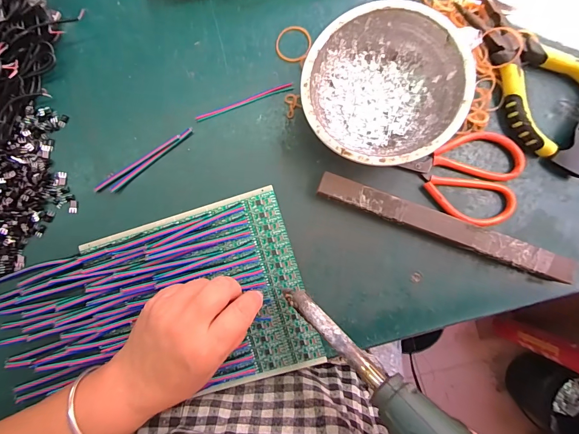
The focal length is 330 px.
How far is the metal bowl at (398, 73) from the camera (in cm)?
27.8
